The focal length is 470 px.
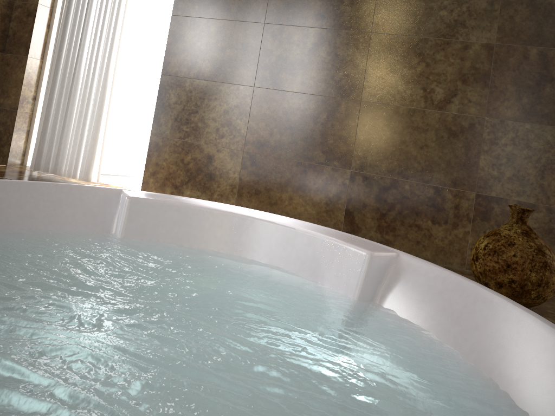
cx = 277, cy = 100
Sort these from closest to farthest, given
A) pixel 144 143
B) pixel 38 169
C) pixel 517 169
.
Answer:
1. pixel 517 169
2. pixel 38 169
3. pixel 144 143

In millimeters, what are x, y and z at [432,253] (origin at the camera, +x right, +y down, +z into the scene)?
(734, 726, 2214)

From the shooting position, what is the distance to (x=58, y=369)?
0.73 metres

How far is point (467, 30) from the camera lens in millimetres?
2276

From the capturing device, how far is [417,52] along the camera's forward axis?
2.33 meters

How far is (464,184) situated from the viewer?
2.21 metres

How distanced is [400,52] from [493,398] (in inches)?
67.0

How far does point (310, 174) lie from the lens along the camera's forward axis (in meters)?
2.42

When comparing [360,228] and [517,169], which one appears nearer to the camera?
[517,169]

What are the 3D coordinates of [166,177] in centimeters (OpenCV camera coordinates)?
(-63, 44, 267)

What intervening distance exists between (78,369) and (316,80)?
1.88 meters

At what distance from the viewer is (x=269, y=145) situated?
2.51 m

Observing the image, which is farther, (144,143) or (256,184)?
(144,143)

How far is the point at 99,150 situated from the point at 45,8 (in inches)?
42.8

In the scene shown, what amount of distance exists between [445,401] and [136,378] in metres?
0.53

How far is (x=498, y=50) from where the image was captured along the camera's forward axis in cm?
222

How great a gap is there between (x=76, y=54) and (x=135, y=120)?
851mm

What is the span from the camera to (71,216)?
5.02ft

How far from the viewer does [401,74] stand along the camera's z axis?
234 centimetres

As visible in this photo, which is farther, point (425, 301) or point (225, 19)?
point (225, 19)

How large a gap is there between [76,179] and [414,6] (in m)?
2.16

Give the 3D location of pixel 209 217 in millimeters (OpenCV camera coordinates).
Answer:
(-229, 395, 1580)

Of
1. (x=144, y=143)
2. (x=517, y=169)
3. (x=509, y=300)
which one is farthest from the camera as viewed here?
(x=144, y=143)
